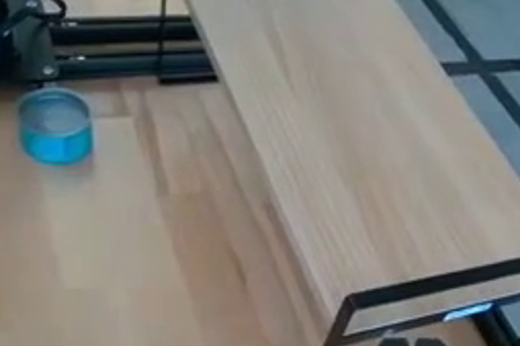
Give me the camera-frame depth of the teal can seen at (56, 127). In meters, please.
0.579 metres.

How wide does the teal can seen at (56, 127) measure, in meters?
0.060 metres.

